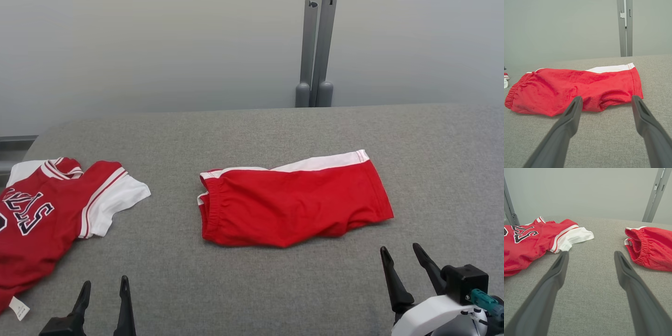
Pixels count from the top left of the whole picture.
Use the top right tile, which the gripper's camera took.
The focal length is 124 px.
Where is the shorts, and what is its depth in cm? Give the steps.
Location: (572, 85)
Edge pixels: (507, 94), (641, 86)
Size in the image = √((641 - 507)² + (94 - 86)²) = 134 px
Actual size ≈ 31.1 cm
Distance = focal length × actual size / size in the image = 124 × 31.1 / 134 = 28.8 cm
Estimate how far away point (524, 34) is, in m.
0.83
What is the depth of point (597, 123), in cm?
23.5
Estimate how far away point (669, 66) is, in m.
0.36
